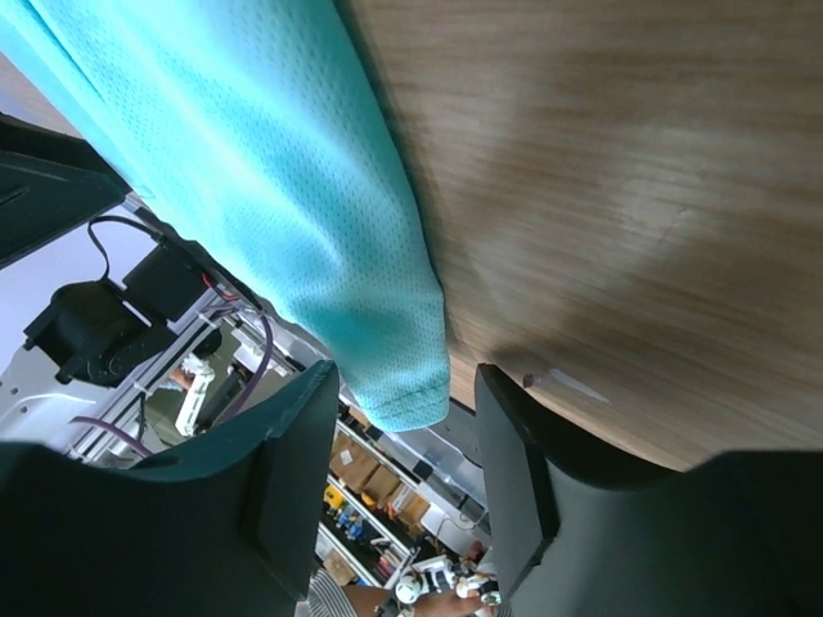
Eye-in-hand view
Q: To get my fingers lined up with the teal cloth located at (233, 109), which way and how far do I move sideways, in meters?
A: Left 0.030 meters
